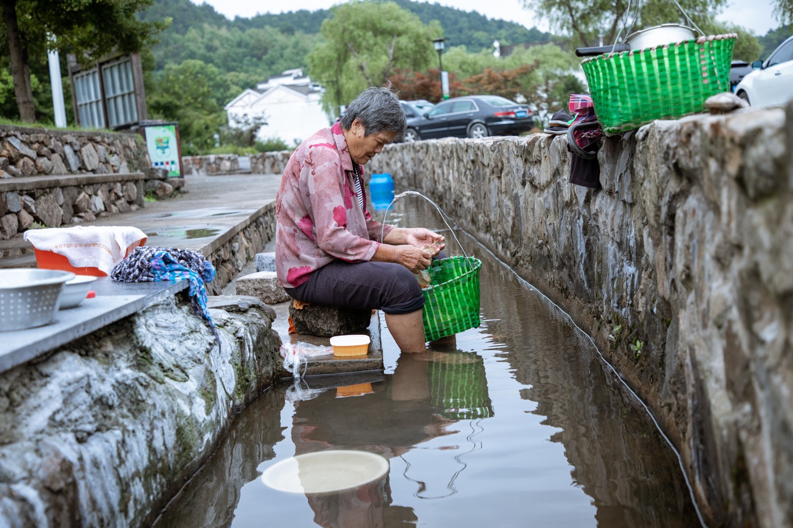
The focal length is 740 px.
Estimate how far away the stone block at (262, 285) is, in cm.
500.4
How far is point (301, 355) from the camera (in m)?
3.783
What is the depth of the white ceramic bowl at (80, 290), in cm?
240.2
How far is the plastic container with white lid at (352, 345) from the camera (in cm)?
374.8
